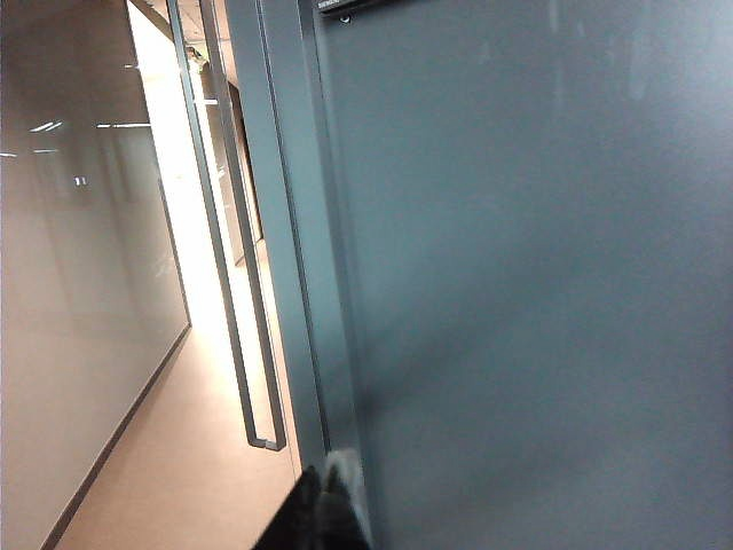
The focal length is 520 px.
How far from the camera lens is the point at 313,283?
31.8cm

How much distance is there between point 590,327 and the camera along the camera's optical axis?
0.259 m

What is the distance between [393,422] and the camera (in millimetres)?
324

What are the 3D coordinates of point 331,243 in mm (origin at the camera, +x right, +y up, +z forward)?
(-24, 18, 306)

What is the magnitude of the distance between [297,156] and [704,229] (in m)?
0.207

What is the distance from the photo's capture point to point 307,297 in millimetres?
323

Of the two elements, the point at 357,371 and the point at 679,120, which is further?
the point at 357,371

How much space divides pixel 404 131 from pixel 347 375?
0.496ft

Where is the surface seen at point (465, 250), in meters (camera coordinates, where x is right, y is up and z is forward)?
(0.049, 0.012, 0.276)

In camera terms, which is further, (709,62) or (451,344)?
(451,344)

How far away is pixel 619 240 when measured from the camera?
244 mm

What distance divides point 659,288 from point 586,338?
0.041m

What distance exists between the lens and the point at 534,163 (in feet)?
0.824

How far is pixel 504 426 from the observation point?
0.961ft

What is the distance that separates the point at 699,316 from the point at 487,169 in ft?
0.389

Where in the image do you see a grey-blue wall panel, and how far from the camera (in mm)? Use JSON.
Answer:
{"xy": [528, 288], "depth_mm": 267}

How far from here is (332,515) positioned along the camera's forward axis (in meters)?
0.080

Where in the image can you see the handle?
(261, 322)
